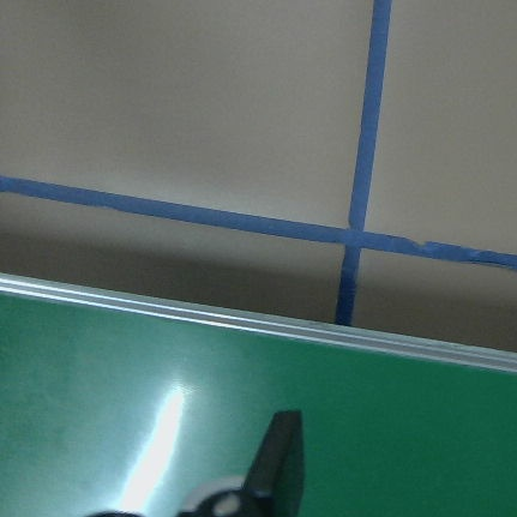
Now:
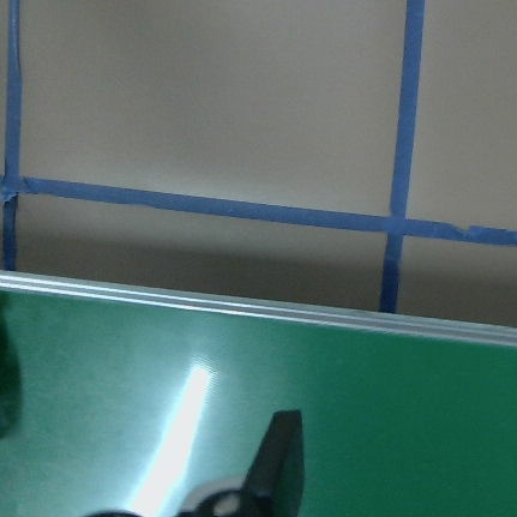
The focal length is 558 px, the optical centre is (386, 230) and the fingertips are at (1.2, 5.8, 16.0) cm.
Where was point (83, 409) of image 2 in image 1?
[60, 411]
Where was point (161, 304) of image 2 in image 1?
[136, 310]
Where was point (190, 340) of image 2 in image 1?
[169, 347]
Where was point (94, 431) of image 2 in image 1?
[73, 434]
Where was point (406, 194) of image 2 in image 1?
[364, 208]
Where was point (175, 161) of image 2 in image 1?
[140, 165]
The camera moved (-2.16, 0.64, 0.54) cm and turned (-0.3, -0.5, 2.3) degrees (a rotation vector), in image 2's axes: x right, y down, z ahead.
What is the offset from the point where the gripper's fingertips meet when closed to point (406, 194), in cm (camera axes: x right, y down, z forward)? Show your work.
In image 1: (364, 208)
Lens distortion: small
With the camera's turn undone = (364, 208) rotated by (0.3, 0.5, -2.3) degrees = (368, 206)
Disparity in x = 368 - 406 = -38 px
Pixels from centre = 368 - 386 = -18 px
Depth = (focal length * move right - pixels from centre * move ahead) / disparity = (558 * (-2.16) - (-18) * 0.54) / (-38) = (-1205.28 - (-9.72)) / (-38) = -1195.56 / (-38) = 31.5 cm
Right of the camera = (x - centre x) * depth / focal length = (406 - 386) * 31.5 / 558 = 1.1 cm
Down from the camera = (y - centre y) * depth / focal length = (194 - 230) * 31.5 / 558 = -2.0 cm
From the fingertips = (right, down, depth) - fingertips = (1.1, -2.0, 31.5) - (1.2, 5.8, 16.0) = (-0.1, -7.8, 15.5) cm
Between the fingers? no
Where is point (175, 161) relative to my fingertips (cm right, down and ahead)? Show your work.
In image 1: (140, 165)
Lens distortion: small
With the camera's turn undone = (140, 165) rotated by (0.3, 0.5, -2.3) degrees = (143, 172)
Disparity in x = 143 - 175 = -32 px
Pixels from centre = 143 - 386 = -243 px
Depth = (focal length * move right - pixels from centre * move ahead) / disparity = (558 * (-2.16) - (-243) * 0.54) / (-32) = (-1205.28 - (-131.22)) / (-32) = -1074.06 / (-32) = 33.6 cm
Right of the camera = (x - centre x) * depth / focal length = (175 - 386) * 33.6 / 558 = -12.7 cm
Down from the camera = (y - centre y) * depth / focal length = (161 - 230) * 33.6 / 558 = -4.2 cm
From the fingertips = (right, down, depth) - fingertips = (-12.7, -4.2, 33.6) - (1.2, 5.8, 16.0) = (-13.9, -10.0, 17.6) cm
Between the fingers? no
